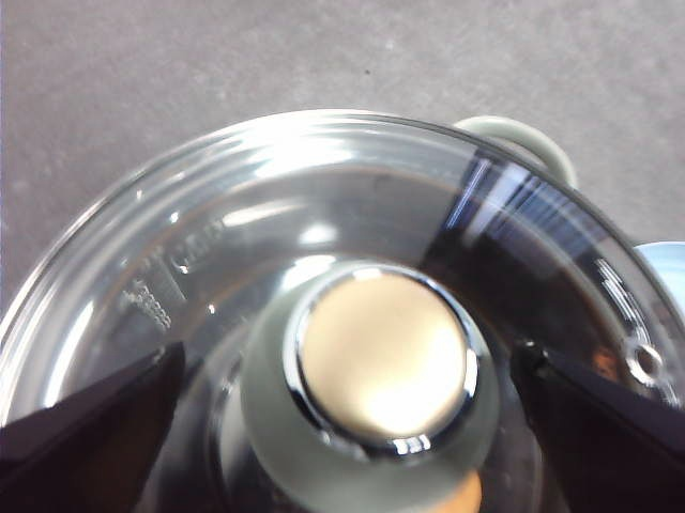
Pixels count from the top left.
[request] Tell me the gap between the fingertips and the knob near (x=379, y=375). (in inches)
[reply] 0.8
